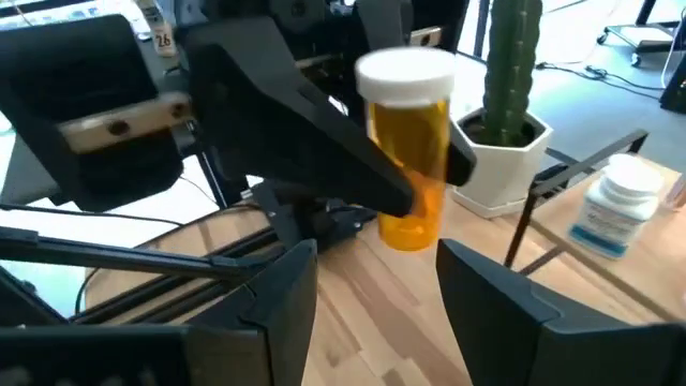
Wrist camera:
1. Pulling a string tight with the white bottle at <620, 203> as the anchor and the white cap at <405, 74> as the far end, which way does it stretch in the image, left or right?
left
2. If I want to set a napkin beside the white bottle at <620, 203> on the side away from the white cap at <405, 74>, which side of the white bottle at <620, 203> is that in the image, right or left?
right
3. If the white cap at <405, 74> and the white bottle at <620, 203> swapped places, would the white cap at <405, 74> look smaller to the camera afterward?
yes
